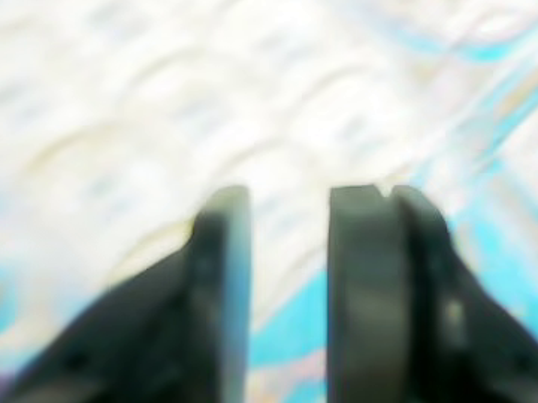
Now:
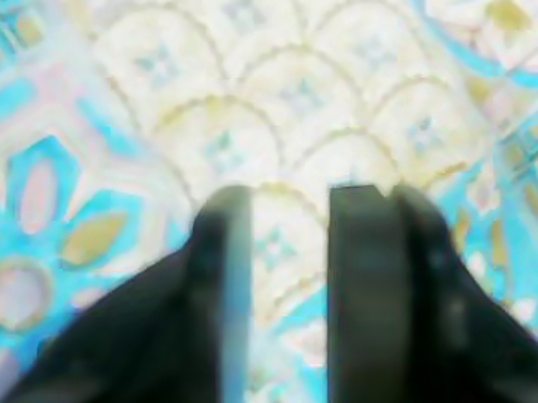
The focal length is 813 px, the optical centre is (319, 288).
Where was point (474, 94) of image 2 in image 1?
[416, 78]
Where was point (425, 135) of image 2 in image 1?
[360, 135]
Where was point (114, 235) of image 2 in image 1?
out of view
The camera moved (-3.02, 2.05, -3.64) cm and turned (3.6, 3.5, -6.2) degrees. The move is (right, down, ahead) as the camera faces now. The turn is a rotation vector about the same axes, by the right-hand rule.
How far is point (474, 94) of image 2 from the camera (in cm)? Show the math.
Same point in image 1: (416, 78)
Lens distortion: small
With the camera's turn undone = (416, 78) rotated by (-3.6, -3.5, 6.2) degrees = (384, 141)
Disparity in x = 384 - 474 = -90 px
Pixels from centre = 384 - 319 = 65 px
Depth = (focal length * move right - pixels from centre * move ahead) / disparity = (813 * (-3.02) - 65 * (-3.64)) / (-90) = (-2455.26 - (-236.6)) / (-90) = -2218.66 / (-90) = 24.7 cm
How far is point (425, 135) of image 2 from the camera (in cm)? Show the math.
Same point in image 1: (360, 135)
Lens distortion: small
With the camera's turn undone = (360, 135) rotated by (-3.6, -3.5, 6.2) degrees = (324, 190)
Disparity in x = 324 - 425 = -101 px
Pixels from centre = 324 - 319 = 5 px
Depth = (focal length * move right - pixels from centre * move ahead) / disparity = (813 * (-3.02) - 5 * (-3.64)) / (-101) = (-2455.26 - (-18.2)) / (-101) = -2437.06 / (-101) = 24.1 cm
